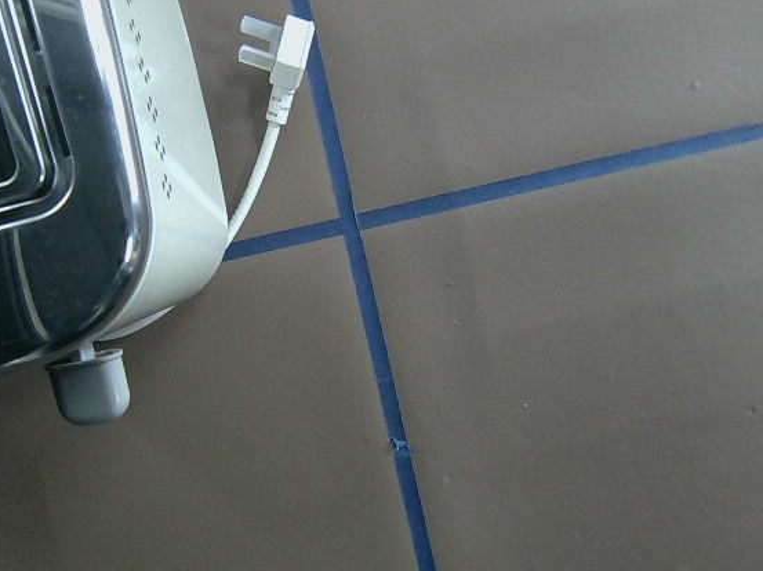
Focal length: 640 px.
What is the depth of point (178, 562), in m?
0.382
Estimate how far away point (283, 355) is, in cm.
37.2
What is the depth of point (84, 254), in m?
0.188
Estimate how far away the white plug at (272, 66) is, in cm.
34.5
